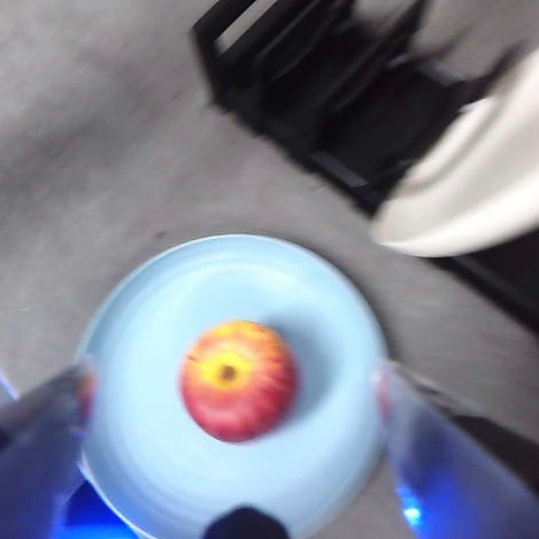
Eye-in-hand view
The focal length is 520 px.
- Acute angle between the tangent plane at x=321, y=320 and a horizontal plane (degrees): 21
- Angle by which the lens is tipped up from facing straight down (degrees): 19
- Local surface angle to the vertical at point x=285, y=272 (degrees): 56
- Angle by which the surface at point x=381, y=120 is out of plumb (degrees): 88
